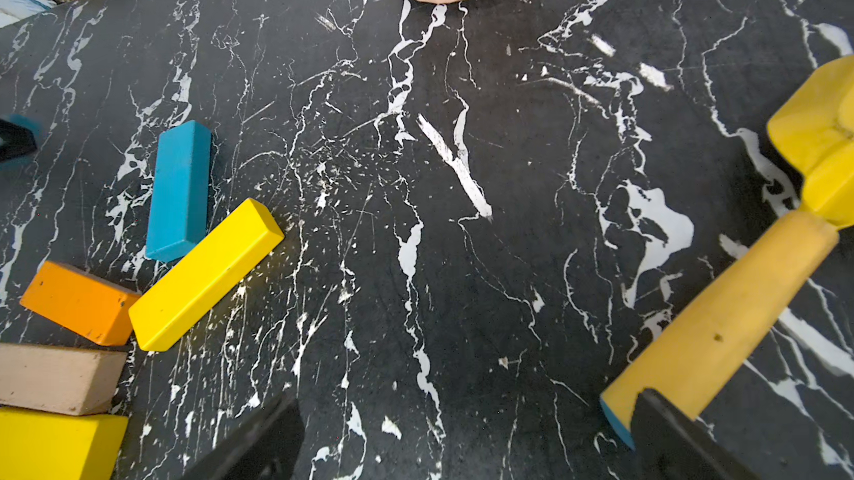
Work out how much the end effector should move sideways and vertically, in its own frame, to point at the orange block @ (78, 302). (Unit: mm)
left by 241; down by 52
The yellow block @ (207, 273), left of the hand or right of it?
left
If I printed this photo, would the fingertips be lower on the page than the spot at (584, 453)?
no
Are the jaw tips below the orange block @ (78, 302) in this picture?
yes
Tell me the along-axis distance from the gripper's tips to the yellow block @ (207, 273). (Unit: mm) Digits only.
95
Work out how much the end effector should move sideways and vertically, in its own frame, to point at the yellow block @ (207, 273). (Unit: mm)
left by 149; down by 28
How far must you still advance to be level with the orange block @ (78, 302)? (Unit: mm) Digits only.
99
